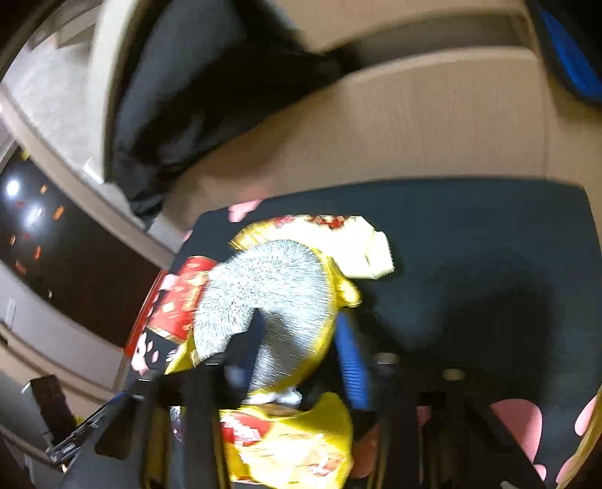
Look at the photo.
Question: What distance separates pixel (366, 441) from the camera? Measure in centimetres. Roughly is fine. Just the number.
Answer: 9

Question: Which of pixel (196, 288) or pixel (452, 206) is the shorter distance from the camera?
Answer: pixel (452, 206)

Question: Give me the depth of pixel (190, 383). Measure in centimetres. Roughly is fine. Just the number.
Answer: 6

